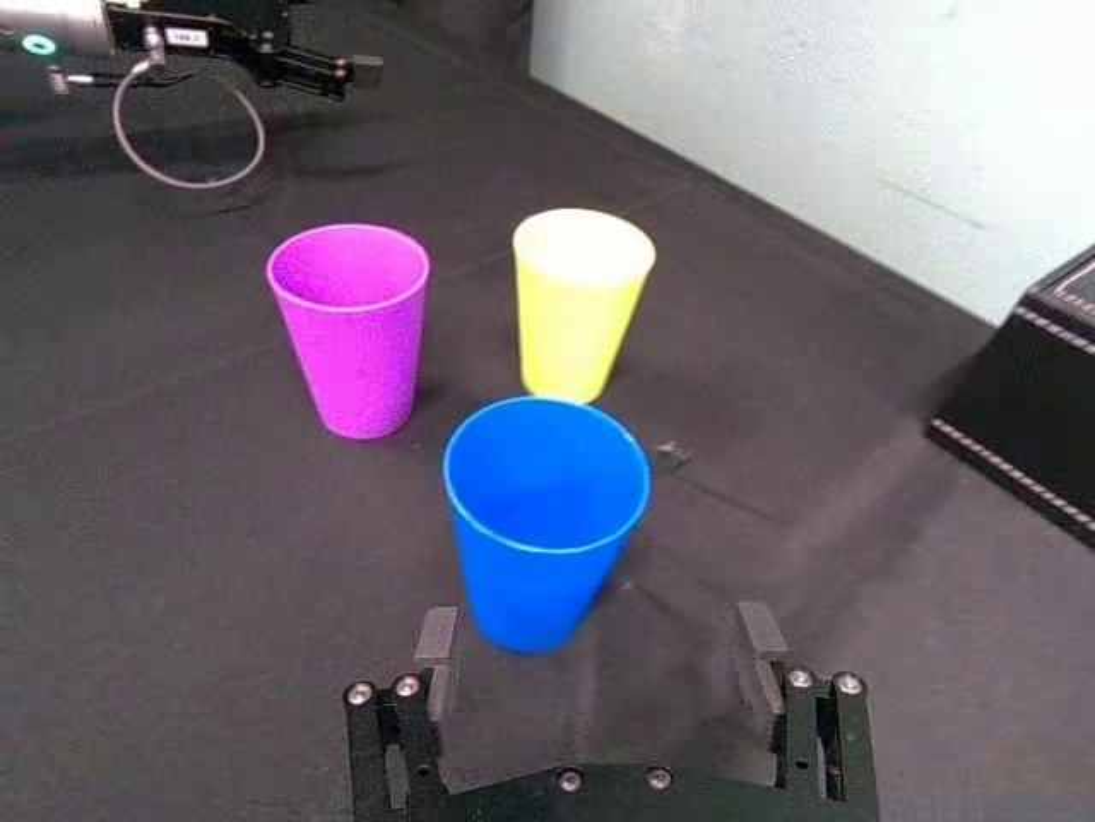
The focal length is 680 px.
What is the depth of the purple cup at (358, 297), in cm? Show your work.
Real size: about 9.2 cm
Endpoints: (331, 225), (405, 421)
Size in the image = sqrt((405 - 331)^2 + (421 - 225)^2) = 210 px
Depth = focal length * real size / size in the image = 680 * 9.2 / 210 = 29.8 cm
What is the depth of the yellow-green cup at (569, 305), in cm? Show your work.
Real size: about 5.4 cm
Endpoints: (519, 305), (635, 305)
Size in the image = 635 - 519 = 116 px
Depth = focal length * real size / size in the image = 680 * 5.4 / 116 = 31.7 cm
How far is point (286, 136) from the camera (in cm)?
53.3
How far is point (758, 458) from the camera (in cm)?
33.9
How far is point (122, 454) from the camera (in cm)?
29.4
